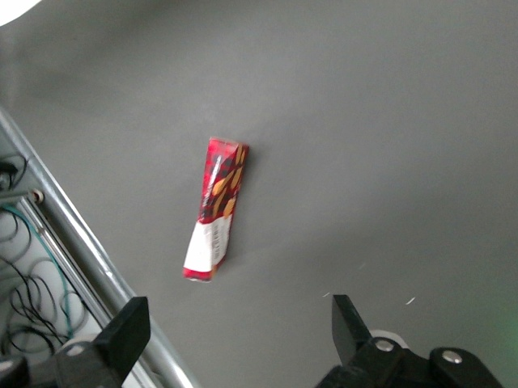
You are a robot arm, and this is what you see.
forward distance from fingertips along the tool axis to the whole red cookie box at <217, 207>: 327 millimeters
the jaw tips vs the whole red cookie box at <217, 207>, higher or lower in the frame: lower
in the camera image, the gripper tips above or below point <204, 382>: above
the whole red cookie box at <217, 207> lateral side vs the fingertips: left
